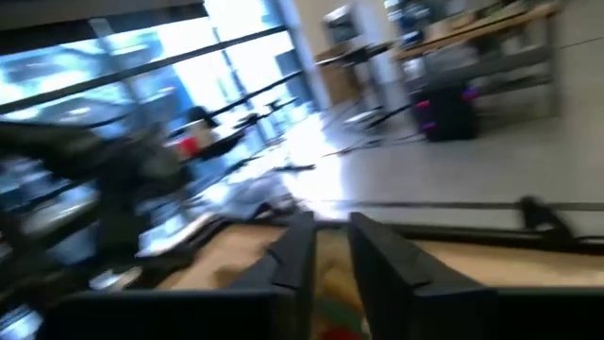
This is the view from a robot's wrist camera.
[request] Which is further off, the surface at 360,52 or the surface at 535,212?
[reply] the surface at 360,52
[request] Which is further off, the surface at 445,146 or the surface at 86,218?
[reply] the surface at 445,146
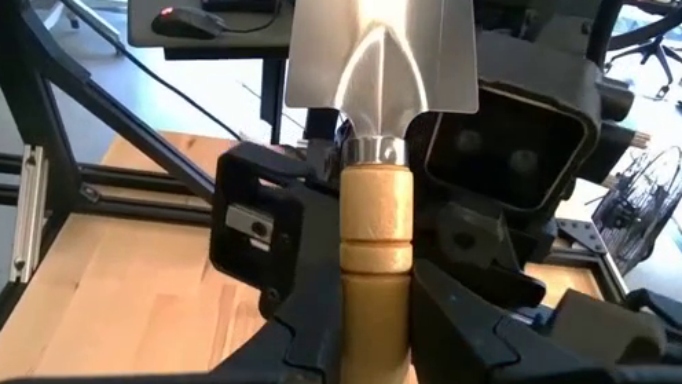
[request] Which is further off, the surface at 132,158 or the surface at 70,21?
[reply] the surface at 70,21
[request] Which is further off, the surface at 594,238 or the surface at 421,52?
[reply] the surface at 594,238
